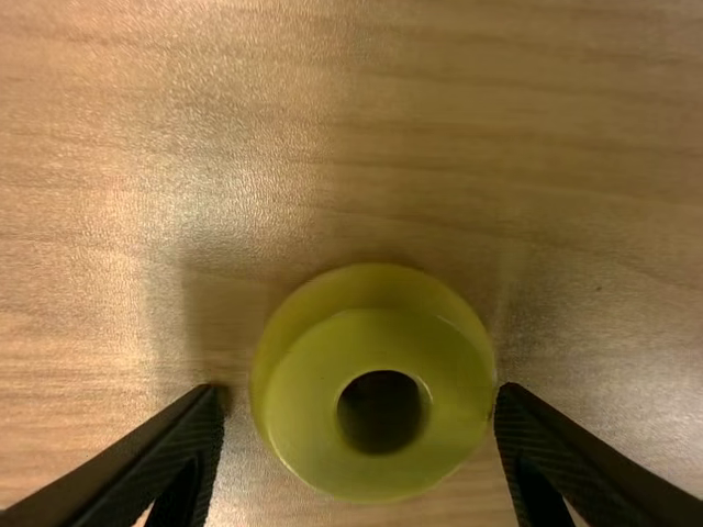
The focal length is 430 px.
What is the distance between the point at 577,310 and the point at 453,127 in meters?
0.05

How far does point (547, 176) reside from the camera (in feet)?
0.29

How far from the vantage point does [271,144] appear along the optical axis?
8.1cm

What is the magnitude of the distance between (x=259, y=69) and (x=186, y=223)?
0.03 m

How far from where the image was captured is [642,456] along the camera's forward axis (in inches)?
4.43

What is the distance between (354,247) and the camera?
8.8 centimetres

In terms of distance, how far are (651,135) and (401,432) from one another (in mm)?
78

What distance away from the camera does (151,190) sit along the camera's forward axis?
8.1 centimetres

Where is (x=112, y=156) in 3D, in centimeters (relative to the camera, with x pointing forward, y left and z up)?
(7.9, 4.5, 1.9)

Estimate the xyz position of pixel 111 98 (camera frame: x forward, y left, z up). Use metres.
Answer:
(0.076, 0.043, 0.029)

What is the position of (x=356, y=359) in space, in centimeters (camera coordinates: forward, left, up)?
(7.3, 0.0, -1.7)

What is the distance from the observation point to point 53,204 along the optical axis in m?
0.08

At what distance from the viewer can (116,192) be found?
8.1 cm

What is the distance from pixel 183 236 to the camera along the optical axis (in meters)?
0.08

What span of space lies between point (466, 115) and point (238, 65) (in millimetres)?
43

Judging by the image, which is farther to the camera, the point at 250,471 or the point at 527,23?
the point at 250,471

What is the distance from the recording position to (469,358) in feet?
0.25

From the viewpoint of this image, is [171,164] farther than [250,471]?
No

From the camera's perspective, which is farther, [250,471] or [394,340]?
[250,471]

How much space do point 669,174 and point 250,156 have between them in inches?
3.41

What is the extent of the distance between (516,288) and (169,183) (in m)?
0.07
